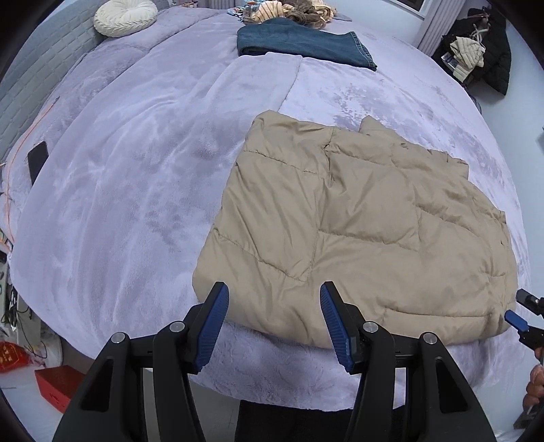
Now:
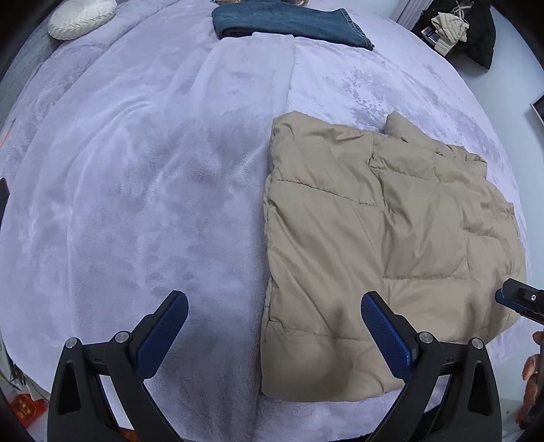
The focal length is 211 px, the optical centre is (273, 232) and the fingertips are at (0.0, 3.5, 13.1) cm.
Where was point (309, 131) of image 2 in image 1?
[276, 122]
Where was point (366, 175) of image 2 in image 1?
[315, 153]
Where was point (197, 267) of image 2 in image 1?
[184, 213]
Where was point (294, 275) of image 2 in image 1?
[236, 205]
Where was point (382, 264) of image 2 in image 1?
[317, 217]
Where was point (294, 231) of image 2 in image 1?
[245, 180]
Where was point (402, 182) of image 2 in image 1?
[349, 160]
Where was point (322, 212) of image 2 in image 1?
[267, 171]
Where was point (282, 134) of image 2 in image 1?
[255, 124]
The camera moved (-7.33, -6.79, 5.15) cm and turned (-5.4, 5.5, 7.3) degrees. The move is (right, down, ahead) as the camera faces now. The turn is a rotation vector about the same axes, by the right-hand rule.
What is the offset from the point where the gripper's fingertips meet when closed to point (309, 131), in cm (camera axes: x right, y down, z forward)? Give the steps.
In image 1: (276, 122)
Lens distortion: too large to triangulate
Depth by eye ~ 18.4 cm
Right of the camera ~ 3.5 cm
Down from the camera ~ -9.7 cm
From the fingertips = (right, down, depth) - fingertips = (3.5, -9.7, 18.4) - (0.0, 3.5, 13.1) = (3.5, -13.2, 5.3) cm
Would closing now pinch that exact spot? no
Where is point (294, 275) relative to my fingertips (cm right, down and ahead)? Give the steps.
In image 1: (236, 205)
Lens distortion: small
Without the rotation = (236, 205) rotated by (5.4, -5.5, -7.3) degrees = (209, 190)
Parallax in x = 209 - 294 = -85 px
Pixels from centre = 209 - 273 = -64 px
Depth = (focal length * move right - pixels from centre * move ahead) / parallax = (211 * (-7.33) - (-64) * 5.15) / (-85) = (-1546.63 - (-329.6)) / (-85) = -1217.03 / (-85) = 14.3 cm
Right of the camera = (x - centre x) * depth / focal length = (294 - 273) * 14.3 / 211 = 1.4 cm
Down from the camera = (y - centre y) * depth / focal length = (275 - 232) * 14.3 / 211 = 2.9 cm
From the fingertips = (right, down, depth) - fingertips = (1.4, 2.9, 14.3) - (0.0, 3.5, 13.1) = (1.4, -0.6, 1.2) cm
Would closing now pinch that exact spot? maybe
